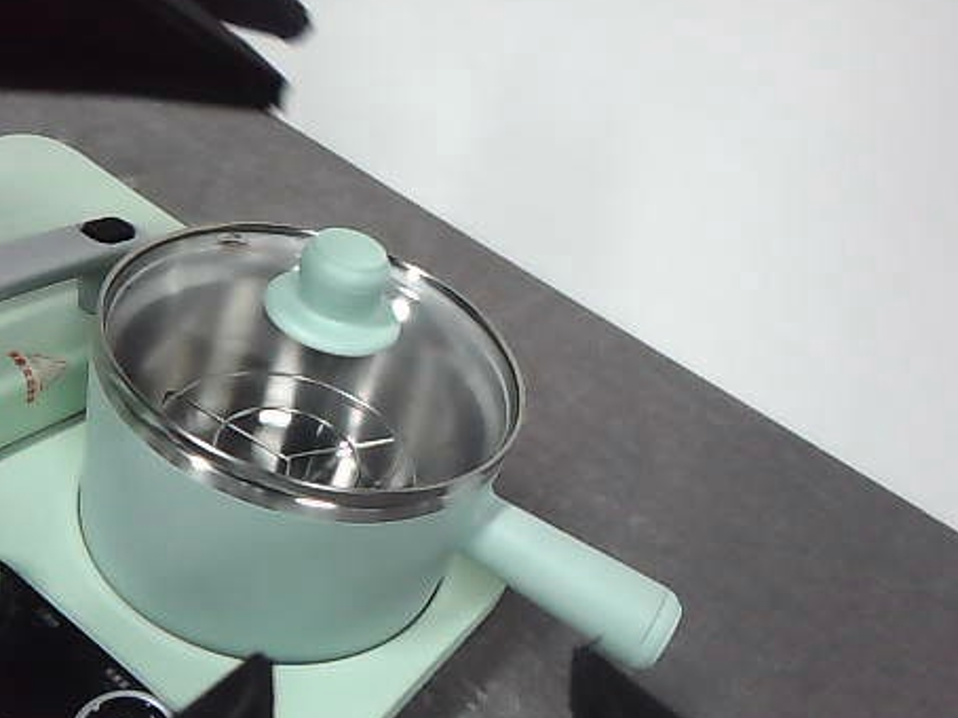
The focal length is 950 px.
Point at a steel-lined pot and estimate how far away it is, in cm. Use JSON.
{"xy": [307, 406], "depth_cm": 40.3}
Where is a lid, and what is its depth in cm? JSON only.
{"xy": [292, 364], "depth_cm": 40.1}
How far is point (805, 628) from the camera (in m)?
0.54
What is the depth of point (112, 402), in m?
0.31
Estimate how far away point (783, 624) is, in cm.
53.8
